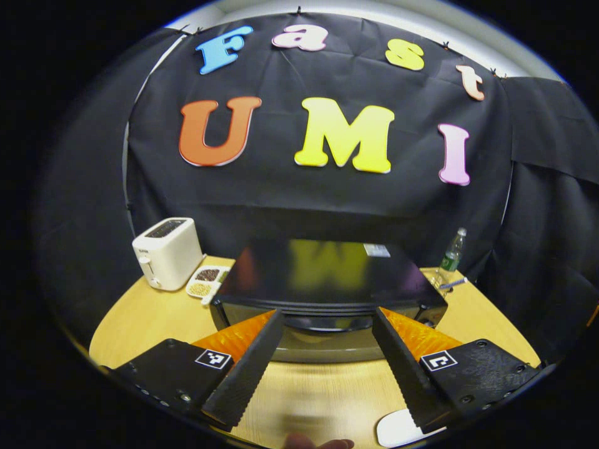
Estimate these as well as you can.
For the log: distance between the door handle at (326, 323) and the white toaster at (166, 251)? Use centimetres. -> 39.5
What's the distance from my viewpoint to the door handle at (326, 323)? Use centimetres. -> 19.8
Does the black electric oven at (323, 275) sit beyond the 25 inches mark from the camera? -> nope
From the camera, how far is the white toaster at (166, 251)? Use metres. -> 0.386
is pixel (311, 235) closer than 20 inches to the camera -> nope
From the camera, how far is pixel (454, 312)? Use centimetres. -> 35.2
